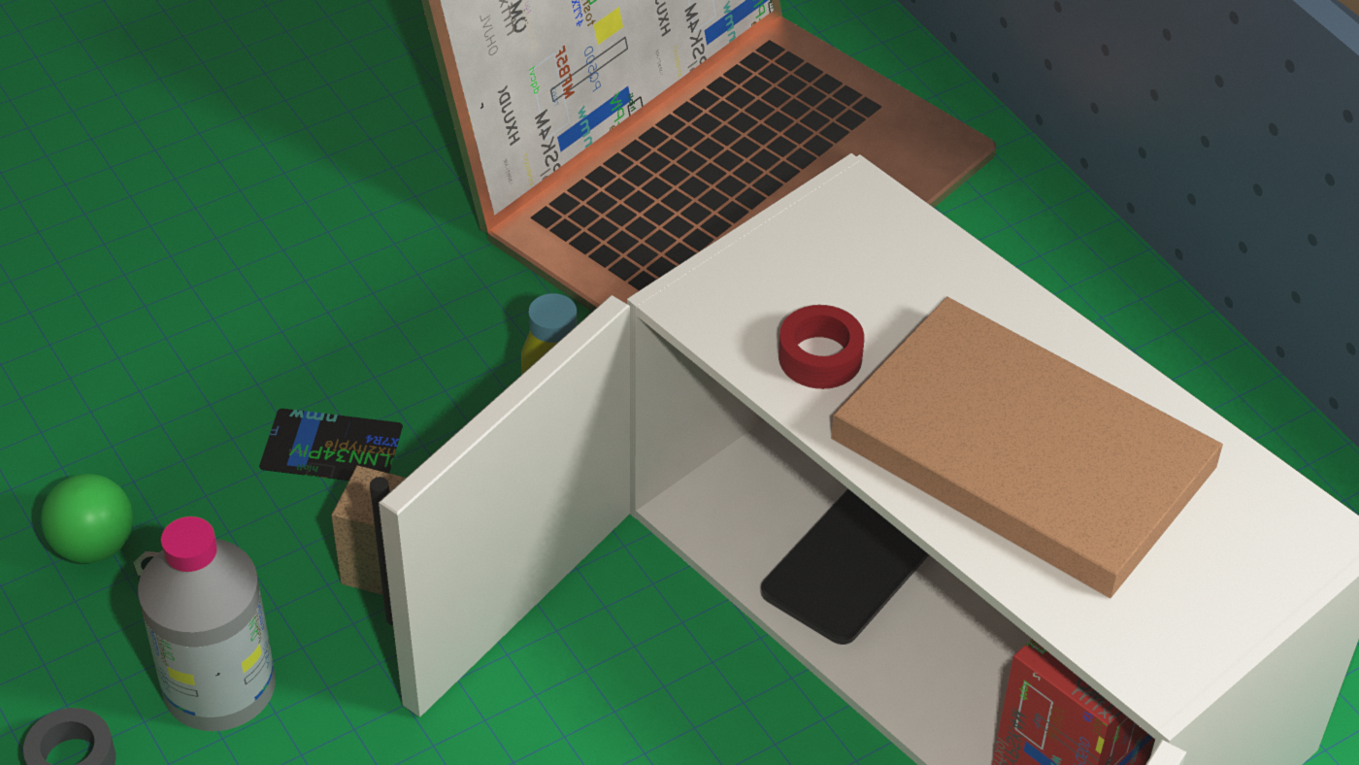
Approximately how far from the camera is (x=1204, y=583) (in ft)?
4.481

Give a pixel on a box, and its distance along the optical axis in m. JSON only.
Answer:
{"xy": [1027, 445], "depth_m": 1.400}

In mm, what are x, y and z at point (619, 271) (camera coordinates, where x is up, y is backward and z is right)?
(78, -1776, -42)

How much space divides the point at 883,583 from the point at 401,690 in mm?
309

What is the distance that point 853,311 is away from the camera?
1.496 m

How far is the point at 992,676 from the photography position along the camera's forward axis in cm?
155.8

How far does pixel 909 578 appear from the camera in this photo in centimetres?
160.7

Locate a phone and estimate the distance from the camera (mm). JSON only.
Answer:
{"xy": [843, 570], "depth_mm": 1600}

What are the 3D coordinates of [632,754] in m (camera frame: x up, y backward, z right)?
(-0.225, -1.526, -0.028)

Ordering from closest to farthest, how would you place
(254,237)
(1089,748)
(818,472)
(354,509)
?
(1089,748)
(354,509)
(818,472)
(254,237)

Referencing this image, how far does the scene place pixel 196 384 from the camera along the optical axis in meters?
1.717

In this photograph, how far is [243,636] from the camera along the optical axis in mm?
1481

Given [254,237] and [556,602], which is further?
[254,237]

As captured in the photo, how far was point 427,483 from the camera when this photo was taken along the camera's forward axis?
4.605ft

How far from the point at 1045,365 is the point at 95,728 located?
602mm

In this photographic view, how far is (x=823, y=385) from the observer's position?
145.2 centimetres

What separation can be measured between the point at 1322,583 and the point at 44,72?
105.8 centimetres

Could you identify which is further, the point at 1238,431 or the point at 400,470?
the point at 400,470

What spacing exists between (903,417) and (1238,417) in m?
0.392
